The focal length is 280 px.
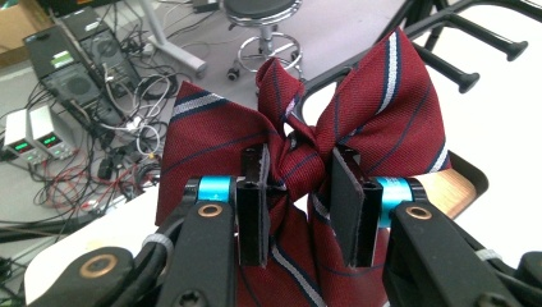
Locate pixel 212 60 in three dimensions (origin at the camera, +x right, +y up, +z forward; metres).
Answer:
(-0.321, 0.517, 1.558)

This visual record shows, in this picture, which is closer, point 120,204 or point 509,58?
point 509,58

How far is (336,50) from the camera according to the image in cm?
153.2

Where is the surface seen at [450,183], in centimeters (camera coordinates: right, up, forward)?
(19.9, -3.4, 30.2)

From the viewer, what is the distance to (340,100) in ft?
0.312

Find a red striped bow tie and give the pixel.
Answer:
(364, 120)

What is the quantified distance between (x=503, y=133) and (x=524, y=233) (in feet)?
0.433

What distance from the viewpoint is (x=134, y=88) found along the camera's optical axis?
56.76 inches

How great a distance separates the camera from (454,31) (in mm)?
497

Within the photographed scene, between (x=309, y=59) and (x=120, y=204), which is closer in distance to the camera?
(x=120, y=204)

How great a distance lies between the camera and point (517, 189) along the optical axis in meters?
0.300

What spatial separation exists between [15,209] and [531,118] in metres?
1.616

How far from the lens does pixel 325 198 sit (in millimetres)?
98

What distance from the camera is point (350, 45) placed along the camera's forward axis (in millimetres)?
1546

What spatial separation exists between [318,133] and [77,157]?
4.767 feet

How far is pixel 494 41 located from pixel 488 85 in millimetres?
293

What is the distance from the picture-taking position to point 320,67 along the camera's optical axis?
1.461m

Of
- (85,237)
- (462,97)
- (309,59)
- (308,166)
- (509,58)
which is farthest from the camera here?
(309,59)
